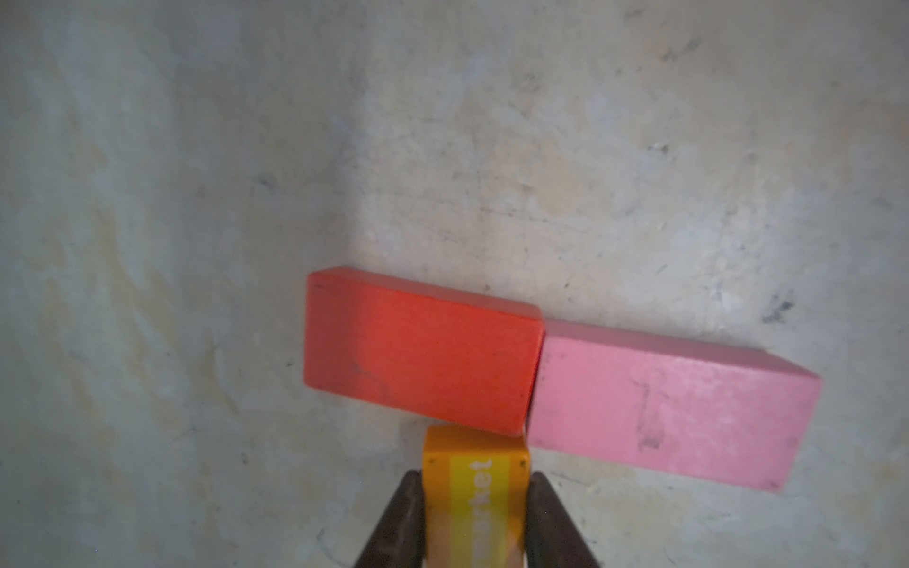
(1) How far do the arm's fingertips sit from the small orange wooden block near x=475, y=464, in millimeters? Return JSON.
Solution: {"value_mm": 24}
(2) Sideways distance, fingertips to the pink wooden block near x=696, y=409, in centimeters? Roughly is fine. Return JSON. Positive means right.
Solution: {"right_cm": 5}
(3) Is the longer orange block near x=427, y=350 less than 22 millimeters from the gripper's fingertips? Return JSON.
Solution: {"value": false}
